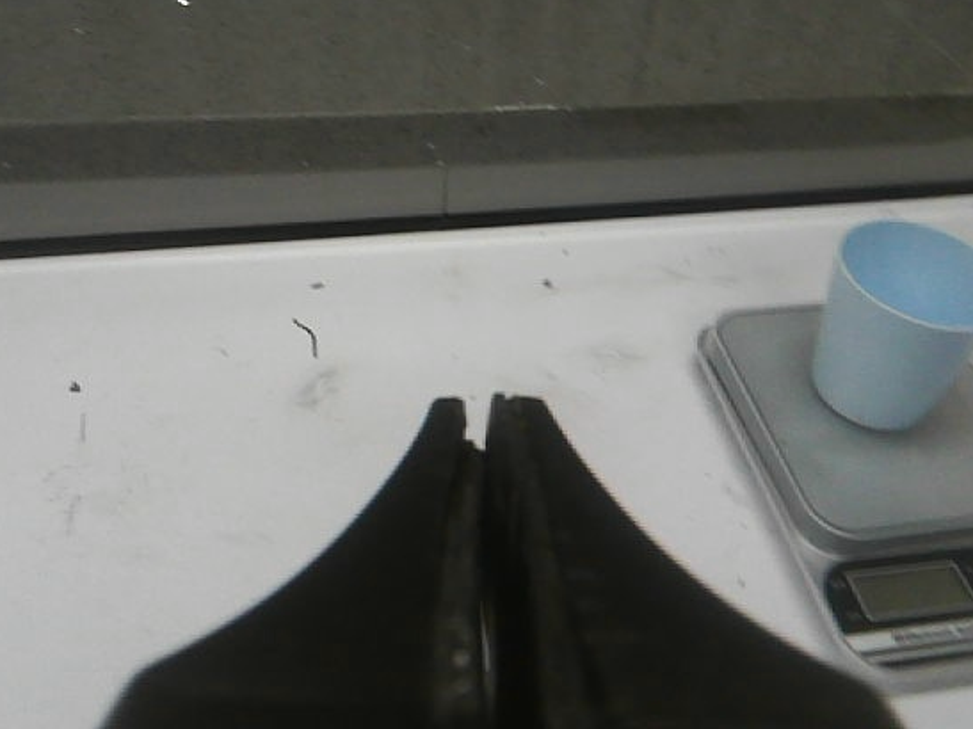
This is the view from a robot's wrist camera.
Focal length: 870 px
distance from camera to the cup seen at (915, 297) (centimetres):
44.2
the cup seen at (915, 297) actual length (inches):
4.0
